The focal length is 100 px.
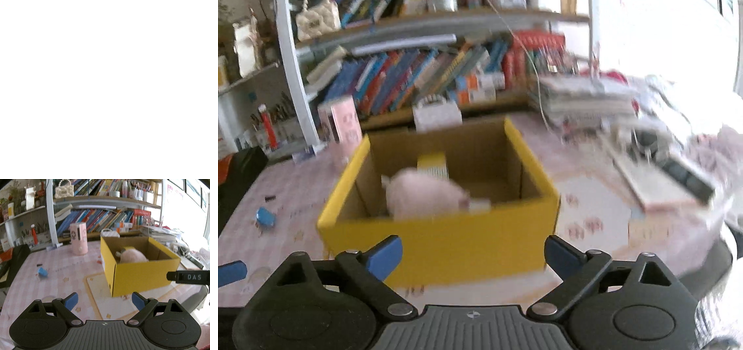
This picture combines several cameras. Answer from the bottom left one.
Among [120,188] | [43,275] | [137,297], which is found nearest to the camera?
[137,297]

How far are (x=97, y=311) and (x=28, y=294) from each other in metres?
0.27

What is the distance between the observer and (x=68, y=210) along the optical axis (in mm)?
552

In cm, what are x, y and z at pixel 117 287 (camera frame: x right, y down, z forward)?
(3.2, 4.7, 26.8)

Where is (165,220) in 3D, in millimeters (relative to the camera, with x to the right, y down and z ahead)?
(901, -744, 1145)

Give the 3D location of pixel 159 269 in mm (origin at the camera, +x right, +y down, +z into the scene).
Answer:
(157, -3, 257)

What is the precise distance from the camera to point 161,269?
26.0 cm

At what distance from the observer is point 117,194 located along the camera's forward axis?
552 mm

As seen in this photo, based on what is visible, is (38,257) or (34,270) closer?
(34,270)

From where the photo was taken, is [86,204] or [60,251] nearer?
[60,251]

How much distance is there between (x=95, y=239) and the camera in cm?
71.8

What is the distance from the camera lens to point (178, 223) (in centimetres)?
124.9

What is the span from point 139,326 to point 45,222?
0.96m

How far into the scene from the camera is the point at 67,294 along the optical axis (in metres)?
0.29

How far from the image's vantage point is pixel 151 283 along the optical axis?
0.29m

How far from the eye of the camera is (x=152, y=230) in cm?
60.3

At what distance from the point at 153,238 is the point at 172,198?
3.740ft

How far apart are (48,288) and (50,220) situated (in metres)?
0.46

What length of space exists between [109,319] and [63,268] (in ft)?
0.97

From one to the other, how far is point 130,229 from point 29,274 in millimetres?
824

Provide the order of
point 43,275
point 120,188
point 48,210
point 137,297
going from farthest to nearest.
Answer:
point 120,188, point 48,210, point 43,275, point 137,297

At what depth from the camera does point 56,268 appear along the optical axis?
408mm

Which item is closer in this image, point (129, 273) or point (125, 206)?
point (129, 273)
